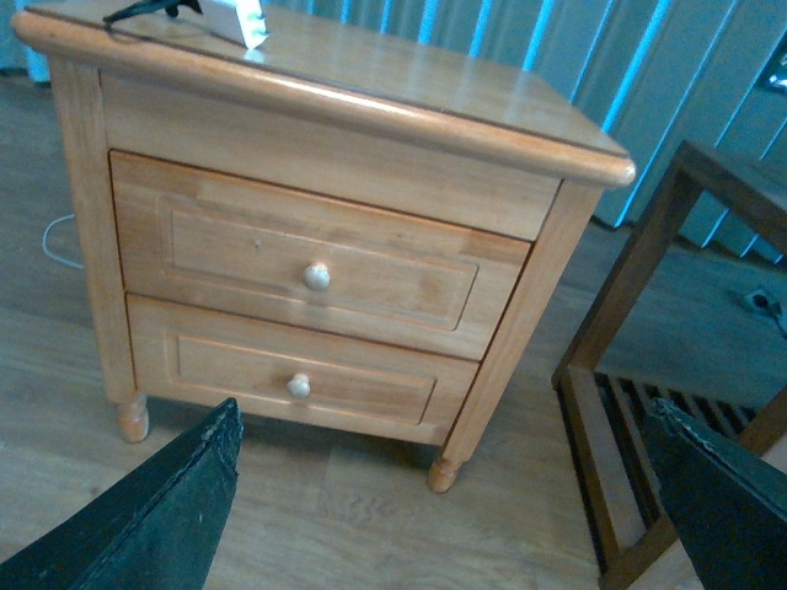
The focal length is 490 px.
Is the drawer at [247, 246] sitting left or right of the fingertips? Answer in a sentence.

With respect to the fingers, the drawer at [247, 246] is located on the left.

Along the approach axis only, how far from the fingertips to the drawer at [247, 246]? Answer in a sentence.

Ignoring sideways offset, the drawer at [247, 246] is ahead of the fingertips along the gripper's axis by 33.9cm.

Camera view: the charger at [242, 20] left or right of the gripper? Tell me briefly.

Measured against the claw, the charger at [242, 20] lies left.

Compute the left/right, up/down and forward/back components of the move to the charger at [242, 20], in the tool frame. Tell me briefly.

The gripper should go 12.7cm left, 7.0cm up and 35.8cm forward.

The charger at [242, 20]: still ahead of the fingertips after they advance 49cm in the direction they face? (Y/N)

N

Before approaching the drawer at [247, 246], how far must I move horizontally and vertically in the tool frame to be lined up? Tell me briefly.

Move 14.4cm left and 11.3cm down.

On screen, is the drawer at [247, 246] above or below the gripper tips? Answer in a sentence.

The drawer at [247, 246] appears above the gripper tips in the picture.

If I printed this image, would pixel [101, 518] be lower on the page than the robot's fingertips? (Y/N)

Y.

